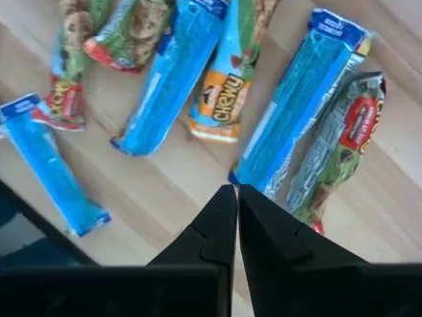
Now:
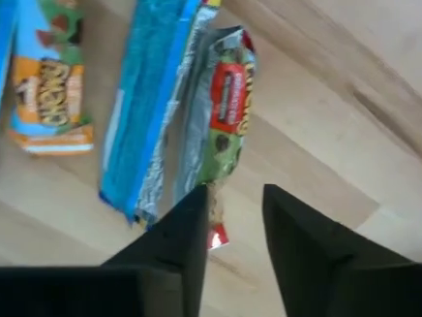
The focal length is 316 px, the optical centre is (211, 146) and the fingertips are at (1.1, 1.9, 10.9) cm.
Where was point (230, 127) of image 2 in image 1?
[356, 145]
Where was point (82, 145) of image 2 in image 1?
[229, 138]
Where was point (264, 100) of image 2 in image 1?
[381, 129]
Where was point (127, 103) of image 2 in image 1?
[277, 113]
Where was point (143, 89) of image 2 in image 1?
[293, 105]
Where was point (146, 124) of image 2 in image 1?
[288, 131]
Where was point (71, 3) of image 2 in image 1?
[260, 40]
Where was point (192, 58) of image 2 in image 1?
[335, 89]
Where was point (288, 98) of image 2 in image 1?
[403, 130]
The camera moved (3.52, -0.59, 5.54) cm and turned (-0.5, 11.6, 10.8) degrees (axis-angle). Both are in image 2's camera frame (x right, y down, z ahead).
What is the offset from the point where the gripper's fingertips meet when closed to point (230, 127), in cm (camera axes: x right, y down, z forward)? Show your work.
Match in image 1: (356, 145)
Lens distortion: small
Corrected for the turn = (356, 145) rotated by (0.5, -11.6, -10.8) degrees = (282, 123)
Disparity in x = 282 - 230 = 52 px
Pixels from centre = 282 - 211 = 71 px
Depth = (focal length * move right - pixels from centre * move ahead) / disparity = (316 * 3.52 - 71 * 5.54) / 52 = (1112.32 - 393.34) / 52 = 718.98 / 52 = 13.8 cm
Right of the camera = (x - centre x) * depth / focal length = (230 - 211) * 13.8 / 316 = 0.8 cm
Down from the camera = (y - centre y) * depth / focal length = (127 - 146) * 13.8 / 316 = -0.8 cm
From the fingertips = (right, down, depth) - fingertips = (0.8, -0.8, 13.8) - (1.1, 1.9, 10.9) = (-0.3, -2.7, 2.9) cm
Between the fingers? no
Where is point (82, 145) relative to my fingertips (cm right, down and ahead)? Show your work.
Match in image 1: (229, 138)
Lens distortion: small
Corrected for the turn = (229, 138) rotated by (0.5, -11.6, -10.8) degrees = (163, 138)
Disparity in x = 163 - 82 = 81 px
Pixels from centre = 163 - 211 = -48 px
Depth = (focal length * move right - pixels from centre * move ahead) / disparity = (316 * 3.52 - (-48) * 5.54) / 81 = (1112.32 - (-265.92)) / 81 = 1378.24 / 81 = 17.0 cm
Right of the camera = (x - centre x) * depth / focal length = (82 - 211) * 17.0 / 316 = -6.9 cm
Down from the camera = (y - centre y) * depth / focal length = (145 - 146) * 17.0 / 316 = -0.1 cm
From the fingertips = (right, down, depth) - fingertips = (-6.9, -0.1, 17.0) - (1.1, 1.9, 10.9) = (-8.0, -2.0, 6.1) cm
Between the fingers? no
